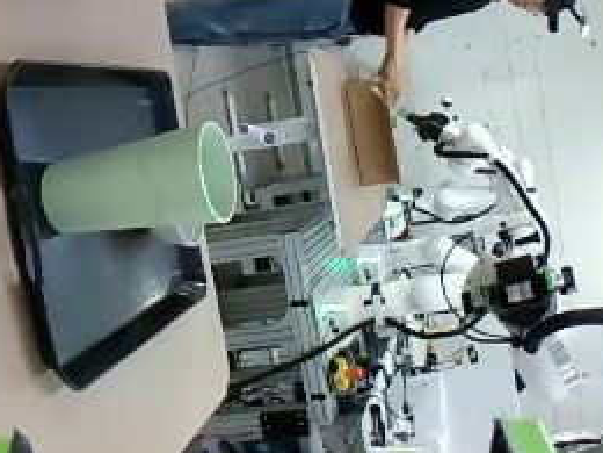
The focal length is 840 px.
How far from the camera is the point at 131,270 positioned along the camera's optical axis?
2.925 ft

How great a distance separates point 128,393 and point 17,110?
32.2cm

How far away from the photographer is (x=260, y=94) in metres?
4.802

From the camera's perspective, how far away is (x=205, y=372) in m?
1.085

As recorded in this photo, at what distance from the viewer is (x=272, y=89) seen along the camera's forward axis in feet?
16.131

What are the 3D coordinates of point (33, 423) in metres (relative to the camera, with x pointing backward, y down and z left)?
(-0.670, 0.166, 0.225)

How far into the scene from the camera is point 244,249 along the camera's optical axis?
97.30 inches

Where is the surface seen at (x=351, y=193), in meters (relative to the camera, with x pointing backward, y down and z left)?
(-2.418, -0.093, -0.143)

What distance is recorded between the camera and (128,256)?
89.6 centimetres

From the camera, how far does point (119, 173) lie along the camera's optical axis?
2.282 feet

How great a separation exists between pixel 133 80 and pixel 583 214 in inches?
179.34

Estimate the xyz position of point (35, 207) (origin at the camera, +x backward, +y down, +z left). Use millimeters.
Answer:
(-714, -15, 233)

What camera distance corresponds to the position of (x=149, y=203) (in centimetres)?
69.4

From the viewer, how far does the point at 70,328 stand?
2.460 feet
